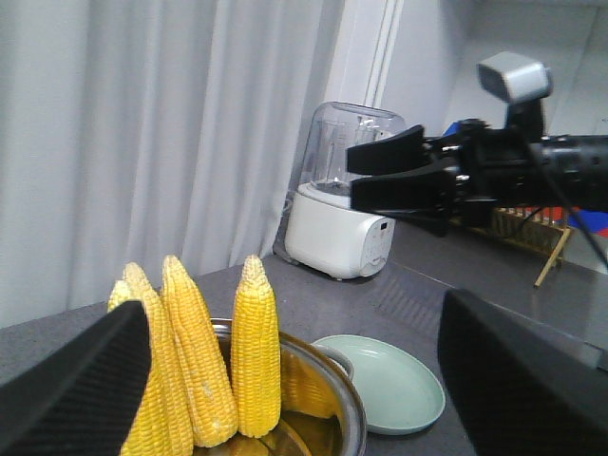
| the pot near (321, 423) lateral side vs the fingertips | Right |
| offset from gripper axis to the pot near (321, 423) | 3.3 cm to the right; 28.5 cm down |
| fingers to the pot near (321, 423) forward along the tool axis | 24.5 cm |
